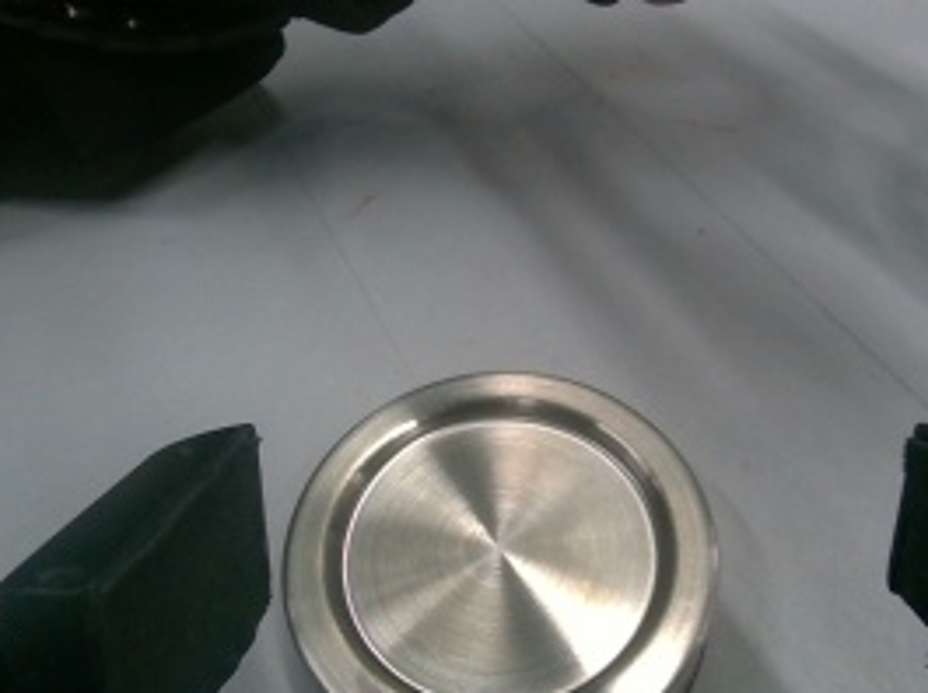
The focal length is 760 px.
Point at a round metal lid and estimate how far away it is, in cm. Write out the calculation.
Pixel: (502, 551)
Edge pixels: (285, 586), (712, 586)
Size in pixels = 712 − 285 = 427 px
Physical size ≈ 6.8 cm
Depth = focal length × physical size ÷ size in pixels = 760 × 6.8 ÷ 427 = 12.1 cm
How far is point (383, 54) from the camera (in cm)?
25.0
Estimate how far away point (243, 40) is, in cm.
19.2
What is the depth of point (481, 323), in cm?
17.9
